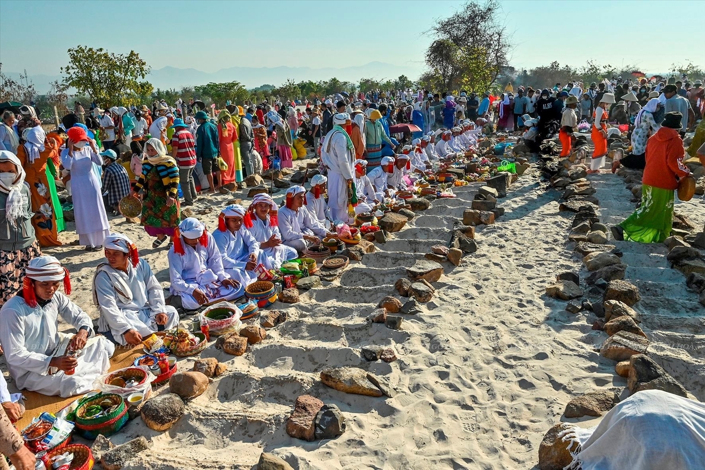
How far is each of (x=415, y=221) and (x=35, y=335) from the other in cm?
567

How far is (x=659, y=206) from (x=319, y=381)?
514 cm

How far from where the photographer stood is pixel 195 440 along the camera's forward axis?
3.24 metres

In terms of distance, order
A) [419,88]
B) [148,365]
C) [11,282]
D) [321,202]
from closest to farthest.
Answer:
[148,365]
[11,282]
[321,202]
[419,88]

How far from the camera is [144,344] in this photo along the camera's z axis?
13.6 ft

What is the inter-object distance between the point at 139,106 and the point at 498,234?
62.9 feet

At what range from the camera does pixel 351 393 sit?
362 centimetres

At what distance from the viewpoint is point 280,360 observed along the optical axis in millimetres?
4129

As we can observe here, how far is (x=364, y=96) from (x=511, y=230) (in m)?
22.6

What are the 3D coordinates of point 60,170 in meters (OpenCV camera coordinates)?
(-6.97, -1.54, 11.18)

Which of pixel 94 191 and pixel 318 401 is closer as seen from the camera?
pixel 318 401

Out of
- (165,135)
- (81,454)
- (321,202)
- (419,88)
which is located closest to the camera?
(81,454)

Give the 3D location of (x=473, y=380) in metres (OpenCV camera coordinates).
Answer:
(0.98, 1.18, 3.79)

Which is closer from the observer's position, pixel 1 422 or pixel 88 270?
pixel 1 422

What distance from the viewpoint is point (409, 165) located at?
11227 millimetres

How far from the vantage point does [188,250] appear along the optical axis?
5.11 meters

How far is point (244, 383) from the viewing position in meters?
3.79

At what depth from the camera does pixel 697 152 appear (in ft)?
18.0

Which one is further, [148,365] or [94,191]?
[94,191]

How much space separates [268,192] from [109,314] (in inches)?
246

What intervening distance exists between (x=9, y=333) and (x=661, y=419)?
4.11m

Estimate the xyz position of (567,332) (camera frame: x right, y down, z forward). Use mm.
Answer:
(2004, 911, 4359)

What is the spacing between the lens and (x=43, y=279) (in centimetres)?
354
